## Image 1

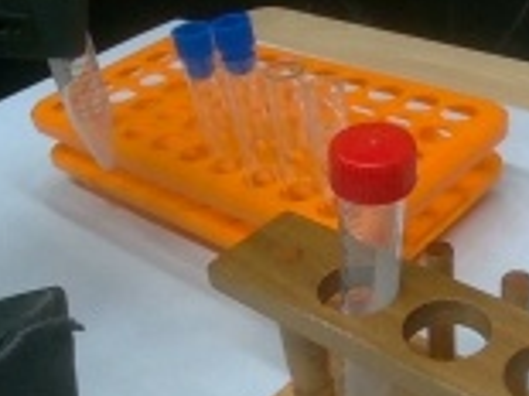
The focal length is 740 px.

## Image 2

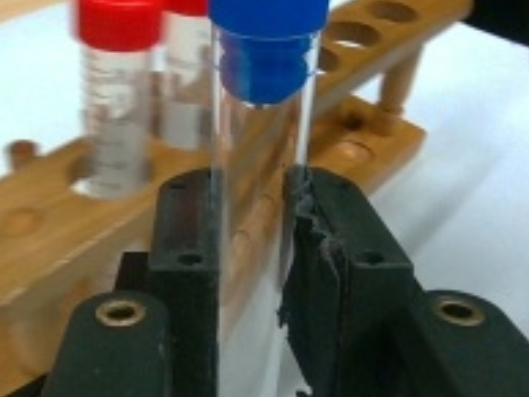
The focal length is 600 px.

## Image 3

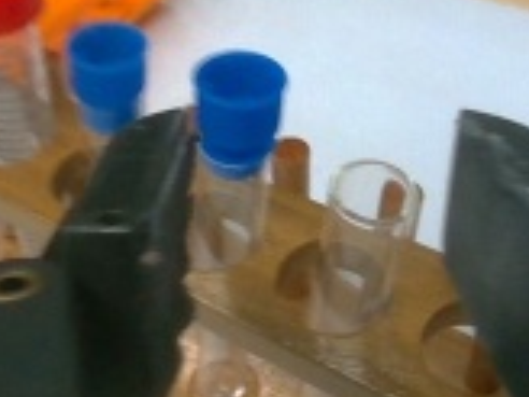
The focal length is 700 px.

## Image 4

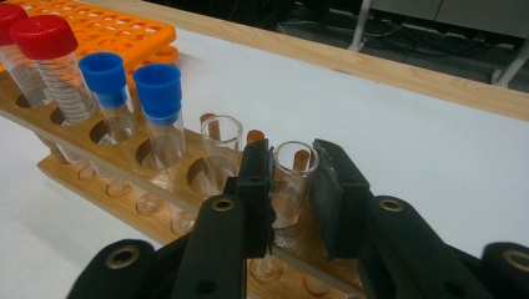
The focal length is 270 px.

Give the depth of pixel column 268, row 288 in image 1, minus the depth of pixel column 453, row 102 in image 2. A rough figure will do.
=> -16cm
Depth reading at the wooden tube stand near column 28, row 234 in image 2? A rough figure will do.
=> 13cm
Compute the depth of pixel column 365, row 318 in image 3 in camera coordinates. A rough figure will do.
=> 13cm
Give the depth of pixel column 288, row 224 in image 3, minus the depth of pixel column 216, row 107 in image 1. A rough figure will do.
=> -18cm
